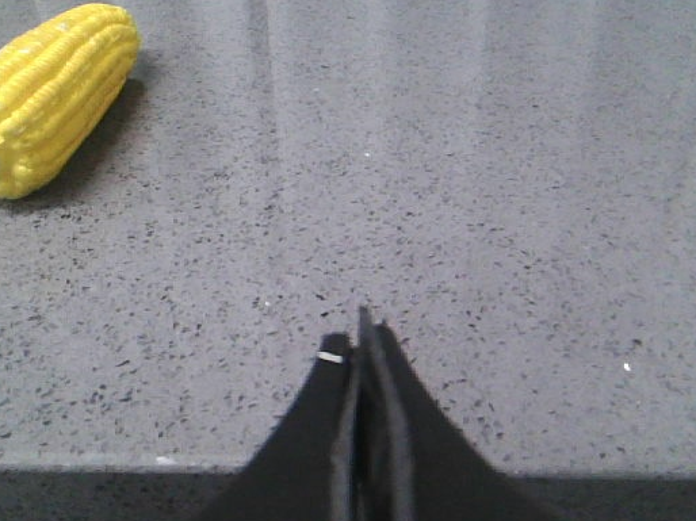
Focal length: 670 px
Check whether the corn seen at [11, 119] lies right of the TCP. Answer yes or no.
no
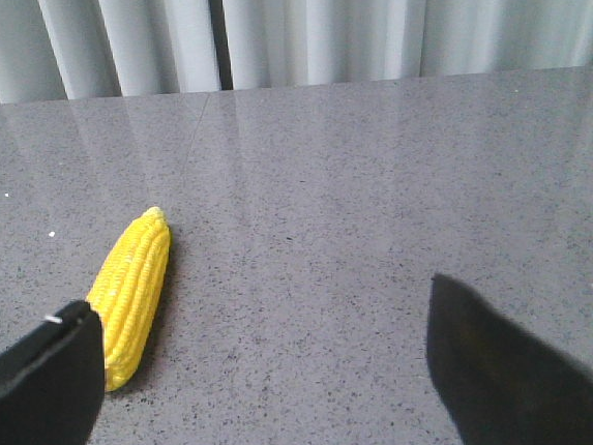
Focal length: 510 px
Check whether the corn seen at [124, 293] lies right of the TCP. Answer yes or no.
no
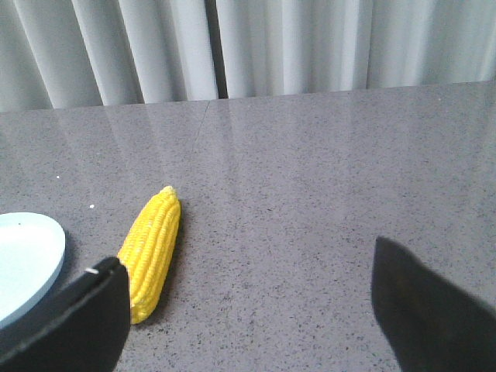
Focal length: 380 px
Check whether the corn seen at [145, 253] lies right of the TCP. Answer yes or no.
no
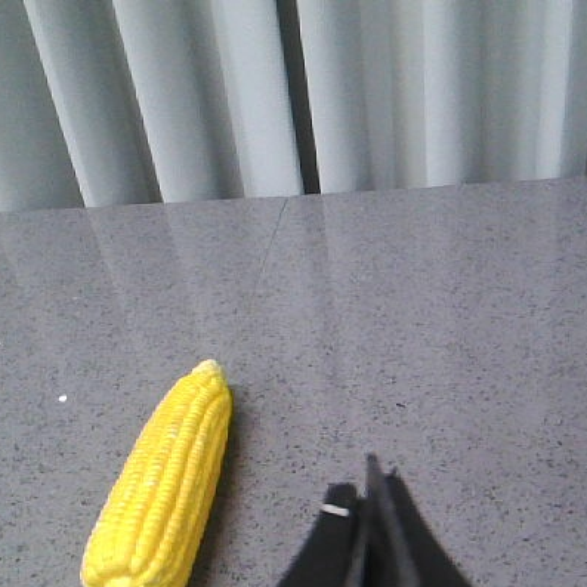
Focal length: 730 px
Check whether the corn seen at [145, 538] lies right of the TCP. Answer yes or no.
no
